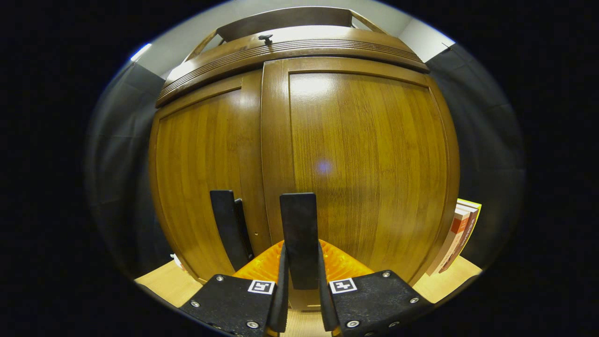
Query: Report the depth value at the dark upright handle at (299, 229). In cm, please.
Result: 13.0
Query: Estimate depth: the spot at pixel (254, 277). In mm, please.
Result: 75
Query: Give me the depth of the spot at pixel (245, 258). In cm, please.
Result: 15.2
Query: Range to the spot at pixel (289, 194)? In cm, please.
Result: 13.2
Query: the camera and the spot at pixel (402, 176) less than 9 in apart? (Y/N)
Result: Y
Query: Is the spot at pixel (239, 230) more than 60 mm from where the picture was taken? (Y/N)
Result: Y
